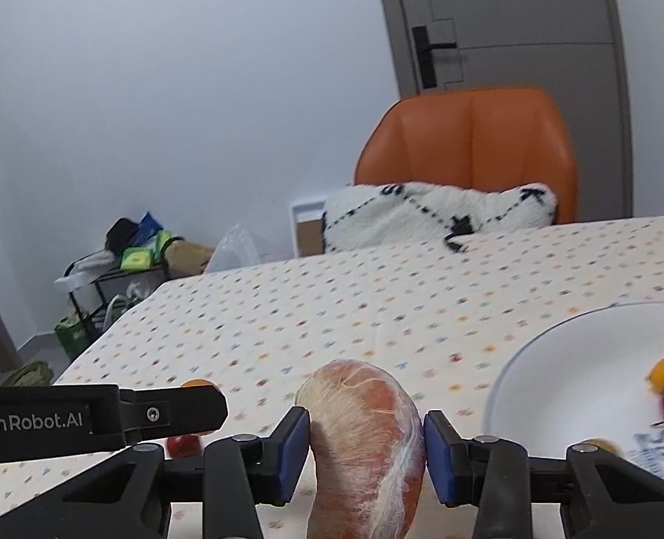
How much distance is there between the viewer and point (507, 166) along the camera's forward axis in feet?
2.831

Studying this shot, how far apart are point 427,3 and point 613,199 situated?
41.48 inches

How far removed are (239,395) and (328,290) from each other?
170 mm

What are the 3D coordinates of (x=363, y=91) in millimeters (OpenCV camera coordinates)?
(107, -667, 1620)

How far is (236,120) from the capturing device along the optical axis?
68.30 inches

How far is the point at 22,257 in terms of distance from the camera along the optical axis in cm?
219.3

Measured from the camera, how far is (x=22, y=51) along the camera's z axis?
1.718 metres

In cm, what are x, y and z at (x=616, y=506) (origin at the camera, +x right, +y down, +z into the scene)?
(4.6, 3.8, 5.6)

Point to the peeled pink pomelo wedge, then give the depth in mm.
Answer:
(365, 455), 119 mm

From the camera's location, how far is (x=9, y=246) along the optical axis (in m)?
2.181

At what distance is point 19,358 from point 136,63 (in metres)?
1.871

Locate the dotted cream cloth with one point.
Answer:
(356,308)

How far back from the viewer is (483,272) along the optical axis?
419mm

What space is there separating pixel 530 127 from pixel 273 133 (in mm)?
1140

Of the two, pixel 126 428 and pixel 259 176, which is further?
pixel 259 176

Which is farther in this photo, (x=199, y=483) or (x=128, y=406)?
(x=128, y=406)

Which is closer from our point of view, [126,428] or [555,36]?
[126,428]

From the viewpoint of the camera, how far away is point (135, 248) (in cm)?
183.7

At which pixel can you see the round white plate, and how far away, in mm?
[558, 369], 225 mm

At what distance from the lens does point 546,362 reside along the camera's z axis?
22.6 centimetres
